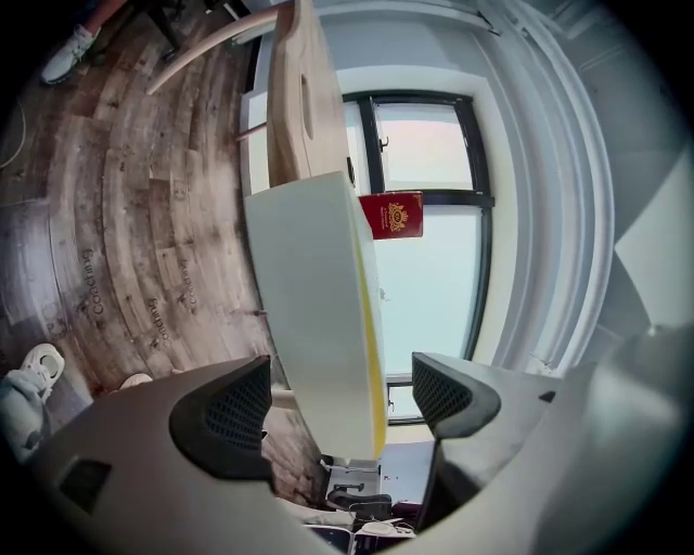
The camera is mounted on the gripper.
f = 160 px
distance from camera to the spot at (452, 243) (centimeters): 115.4
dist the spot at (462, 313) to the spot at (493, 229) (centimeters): 77.0
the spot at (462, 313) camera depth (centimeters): 128.3
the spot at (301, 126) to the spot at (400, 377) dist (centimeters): 191.8
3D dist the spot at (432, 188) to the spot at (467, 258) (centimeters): 63.5
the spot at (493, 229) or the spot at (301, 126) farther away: spot at (493, 229)
